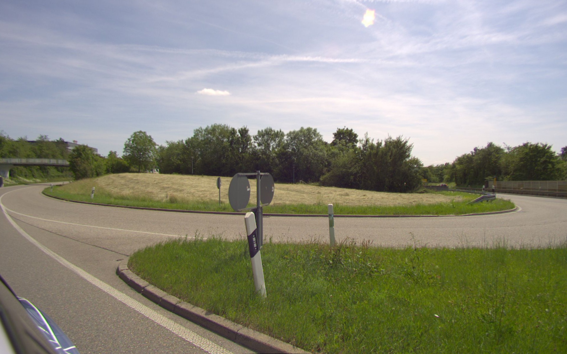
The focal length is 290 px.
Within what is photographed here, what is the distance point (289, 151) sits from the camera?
51.8m

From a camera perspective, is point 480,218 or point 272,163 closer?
point 480,218

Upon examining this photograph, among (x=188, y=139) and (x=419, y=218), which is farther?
(x=188, y=139)

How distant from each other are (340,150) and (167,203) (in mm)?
39431

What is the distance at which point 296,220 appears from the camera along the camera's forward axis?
11.4 metres

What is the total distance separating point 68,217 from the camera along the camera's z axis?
12.5m

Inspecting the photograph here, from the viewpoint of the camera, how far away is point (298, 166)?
163 feet

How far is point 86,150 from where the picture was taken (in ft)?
232

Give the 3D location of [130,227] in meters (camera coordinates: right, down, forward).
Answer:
(-4.83, 1.62, 9.54)

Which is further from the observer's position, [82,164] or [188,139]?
[188,139]

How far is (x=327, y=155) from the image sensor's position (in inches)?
1999

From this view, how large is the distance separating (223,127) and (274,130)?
1323 centimetres

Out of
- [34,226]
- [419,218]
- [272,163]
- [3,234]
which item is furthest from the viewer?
[272,163]

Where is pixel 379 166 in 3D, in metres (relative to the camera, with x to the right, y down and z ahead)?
(14.02, -1.23, 40.91)

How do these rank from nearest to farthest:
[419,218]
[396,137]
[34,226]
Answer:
[34,226], [419,218], [396,137]

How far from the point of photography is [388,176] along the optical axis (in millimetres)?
39964

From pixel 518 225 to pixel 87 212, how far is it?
18.7 metres

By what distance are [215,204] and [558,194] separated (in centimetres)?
4576

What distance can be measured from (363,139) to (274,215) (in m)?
34.6

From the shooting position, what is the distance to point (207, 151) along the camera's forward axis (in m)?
64.9

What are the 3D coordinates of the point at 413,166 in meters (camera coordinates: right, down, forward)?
(18.39, -1.27, 40.24)

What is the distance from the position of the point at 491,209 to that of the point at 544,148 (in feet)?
156

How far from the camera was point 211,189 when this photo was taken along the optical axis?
24879mm
